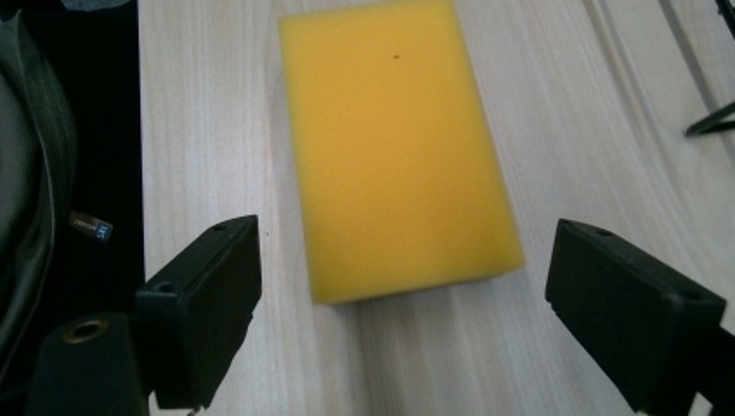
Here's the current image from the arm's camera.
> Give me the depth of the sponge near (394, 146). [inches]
5.2 in
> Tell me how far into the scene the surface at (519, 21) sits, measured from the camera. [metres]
0.183 m
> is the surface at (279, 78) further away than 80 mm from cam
yes
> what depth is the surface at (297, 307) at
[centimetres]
15.1 cm
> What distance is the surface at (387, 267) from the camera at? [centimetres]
12.2 cm
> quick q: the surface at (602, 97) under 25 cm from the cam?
yes
